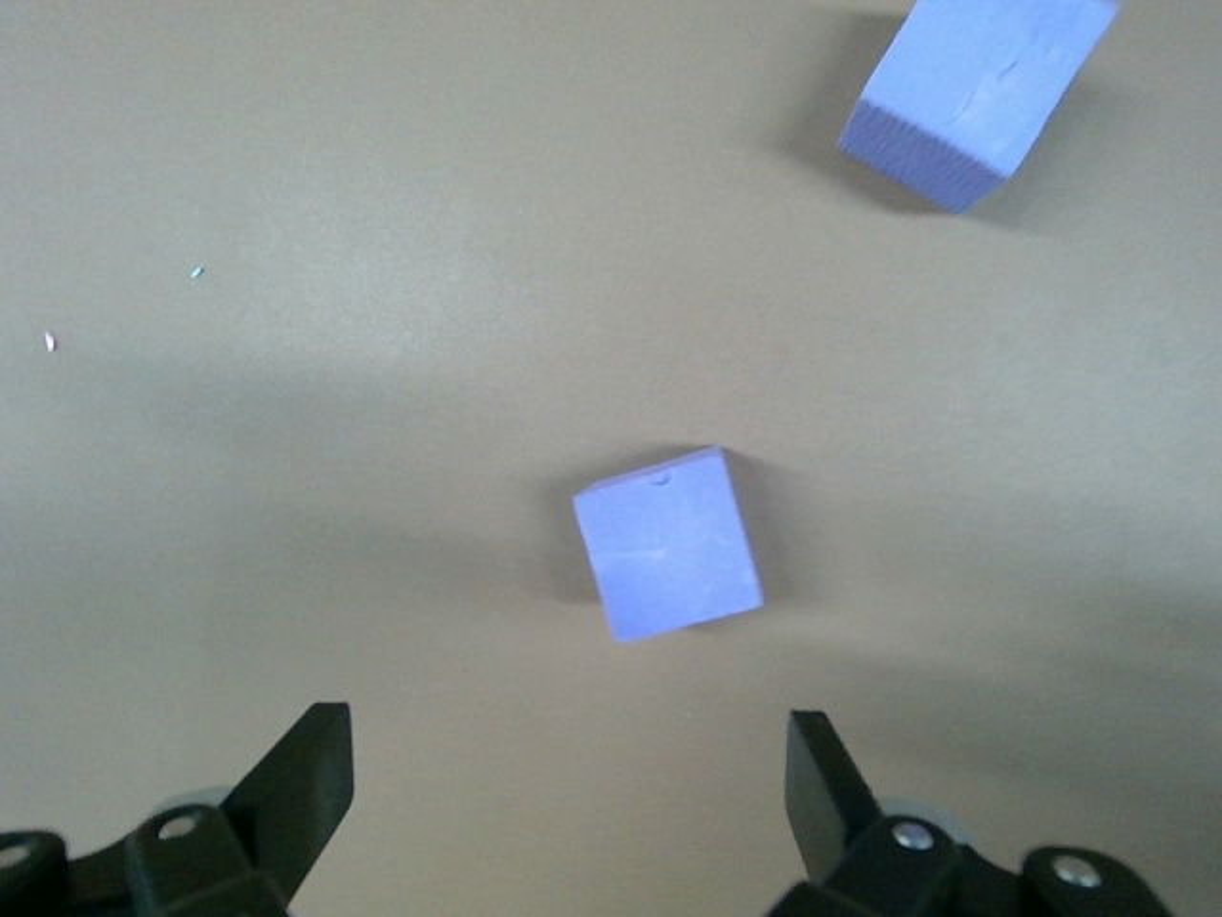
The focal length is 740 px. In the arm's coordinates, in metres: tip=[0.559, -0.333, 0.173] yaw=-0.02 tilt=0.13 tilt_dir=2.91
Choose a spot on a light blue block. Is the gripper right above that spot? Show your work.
Light blue block: at (669, 549)
Going straight down, the gripper lands at: (629, 608)
Gap right in the picture ≈ 0.016 m
Gap up in the picture ≈ 0.022 m
Picture right, in the arm's axes = (cos(yaw), sin(yaw)) = (cos(-0.02), sin(-0.02)) = (1.000, -0.020)
Picture up, in the arm's axes = (-sin(yaw), cos(yaw)) = (0.020, 1.000)
Move = gap right × picture right + gap up × picture up = 0.016 × (1.000, -0.020) + 0.022 × (0.020, 1.000) = (0.016, 0.022) m
Goal = tip + move = (0.559, -0.333) + (0.016, 0.022) = (0.575, -0.311) m
Distance to move = √(0.016² + 0.022²) = 0.027 m
Lined up (within 0.02 m)? 0.027 ≥ 0.02, so no
